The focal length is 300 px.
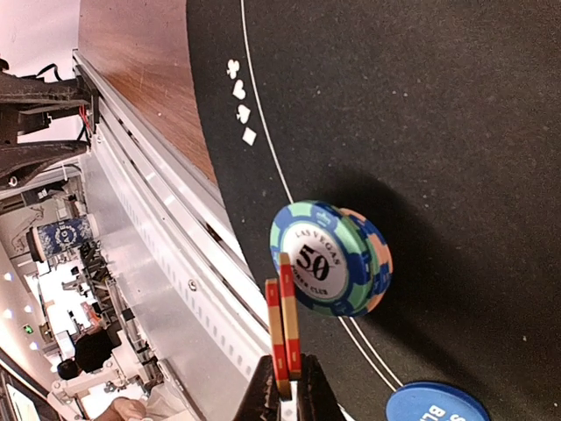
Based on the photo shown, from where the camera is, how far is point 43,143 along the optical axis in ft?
0.344

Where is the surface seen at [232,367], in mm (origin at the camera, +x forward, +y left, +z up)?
(229, 45, -138)

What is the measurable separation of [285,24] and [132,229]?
0.313 metres

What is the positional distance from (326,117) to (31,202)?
1.066 m

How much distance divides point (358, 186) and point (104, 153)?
0.381 metres

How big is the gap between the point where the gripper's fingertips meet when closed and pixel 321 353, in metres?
0.050

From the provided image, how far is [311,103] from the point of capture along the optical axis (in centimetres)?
10.0

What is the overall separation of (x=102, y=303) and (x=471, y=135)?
3480 mm

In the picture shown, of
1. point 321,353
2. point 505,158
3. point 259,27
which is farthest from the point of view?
point 321,353

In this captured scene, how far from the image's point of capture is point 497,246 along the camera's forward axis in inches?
2.65

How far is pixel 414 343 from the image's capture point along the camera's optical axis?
0.095 meters

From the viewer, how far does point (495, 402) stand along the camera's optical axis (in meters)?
0.073

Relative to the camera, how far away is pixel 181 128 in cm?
17.8

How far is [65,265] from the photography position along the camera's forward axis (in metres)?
3.067

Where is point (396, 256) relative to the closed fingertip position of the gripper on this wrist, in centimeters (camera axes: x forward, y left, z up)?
(0.1, -3.5, 3.9)

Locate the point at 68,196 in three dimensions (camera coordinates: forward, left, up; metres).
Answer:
(0.815, 0.721, 0.036)

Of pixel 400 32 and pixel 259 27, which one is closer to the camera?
pixel 400 32

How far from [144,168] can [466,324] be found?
0.862 ft

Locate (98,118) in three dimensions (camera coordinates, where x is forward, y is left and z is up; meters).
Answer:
(0.354, 0.264, 0.126)

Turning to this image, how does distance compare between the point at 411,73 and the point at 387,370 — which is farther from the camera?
the point at 387,370

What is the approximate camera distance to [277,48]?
0.338 feet

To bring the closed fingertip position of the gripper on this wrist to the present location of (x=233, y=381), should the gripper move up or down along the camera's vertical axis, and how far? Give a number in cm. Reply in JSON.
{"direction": "down", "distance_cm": 10.6}

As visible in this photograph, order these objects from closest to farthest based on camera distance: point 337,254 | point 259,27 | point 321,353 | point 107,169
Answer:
1. point 337,254
2. point 259,27
3. point 321,353
4. point 107,169

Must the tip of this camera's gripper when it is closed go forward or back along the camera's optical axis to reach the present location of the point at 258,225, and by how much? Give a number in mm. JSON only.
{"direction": "forward", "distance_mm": 51}

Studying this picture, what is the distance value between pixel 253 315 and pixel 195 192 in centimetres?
8.7

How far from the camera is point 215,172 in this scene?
15.7 cm
